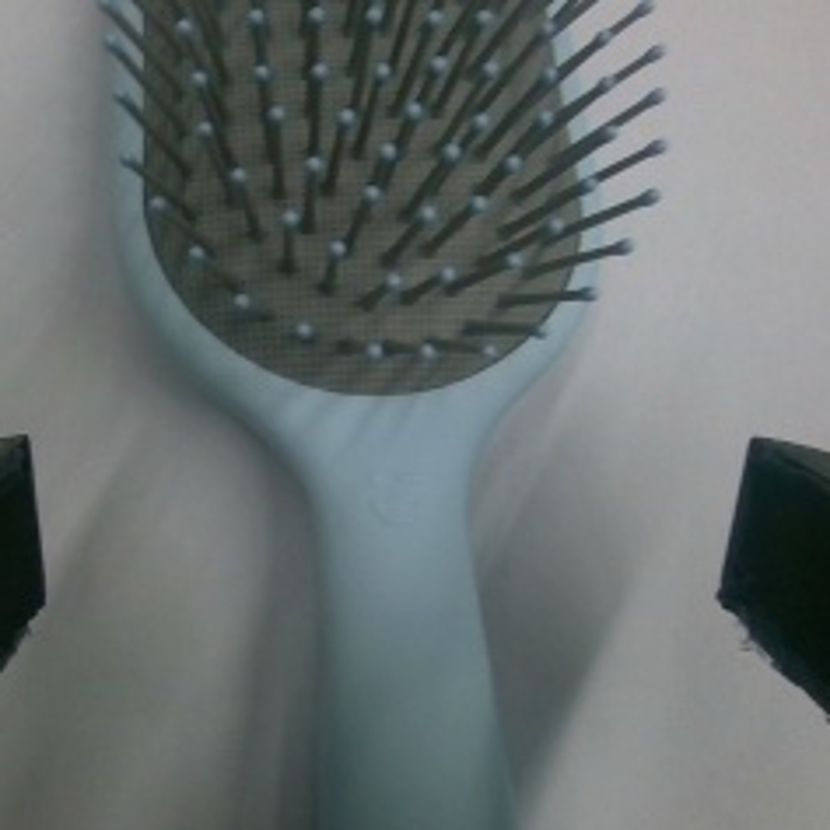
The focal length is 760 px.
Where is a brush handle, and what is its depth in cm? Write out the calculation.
Location: (415, 782)
Endpoints: (323, 650), (484, 643)
Size in the image = √((484 - 323)² + (650 - 643)²) = 161 px
Real size ≈ 2.0 cm
Distance = focal length · real size / size in the image = 760 · 2.0 / 161 = 9.4 cm
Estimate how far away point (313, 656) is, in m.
0.11
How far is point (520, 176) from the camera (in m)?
0.10
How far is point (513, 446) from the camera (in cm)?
12.1
